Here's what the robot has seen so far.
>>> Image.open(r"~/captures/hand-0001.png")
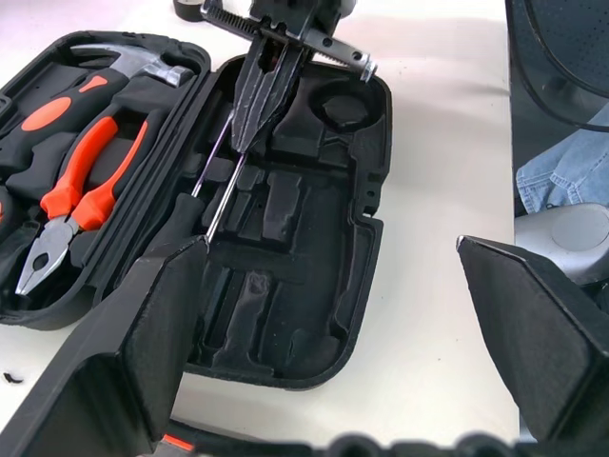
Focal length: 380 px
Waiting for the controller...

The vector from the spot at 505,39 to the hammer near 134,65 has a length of 34.9 centimeters.
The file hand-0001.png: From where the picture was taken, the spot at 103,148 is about 26.2 centimeters away.
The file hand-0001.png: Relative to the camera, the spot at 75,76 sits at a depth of 29.5 centimeters.
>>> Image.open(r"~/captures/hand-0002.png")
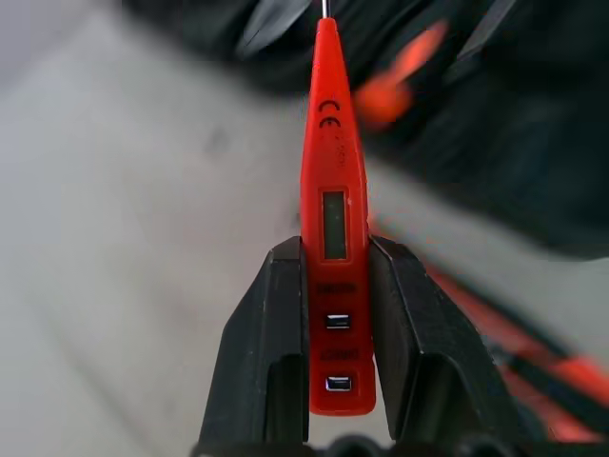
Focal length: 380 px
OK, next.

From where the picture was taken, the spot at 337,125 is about 8.9 centimeters away.
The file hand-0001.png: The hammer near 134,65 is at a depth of 30.4 centimeters.
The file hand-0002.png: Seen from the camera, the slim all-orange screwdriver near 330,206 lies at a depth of 8.7 centimeters.
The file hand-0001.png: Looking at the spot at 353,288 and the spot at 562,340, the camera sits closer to the spot at 562,340.
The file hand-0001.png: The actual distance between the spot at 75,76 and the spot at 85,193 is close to 11.9 centimeters.
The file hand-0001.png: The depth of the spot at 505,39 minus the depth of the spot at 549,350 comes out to 30.2 centimeters.
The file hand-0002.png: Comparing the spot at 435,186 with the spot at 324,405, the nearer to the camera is the spot at 324,405.
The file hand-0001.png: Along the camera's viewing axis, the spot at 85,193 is 24.2 centimeters out.
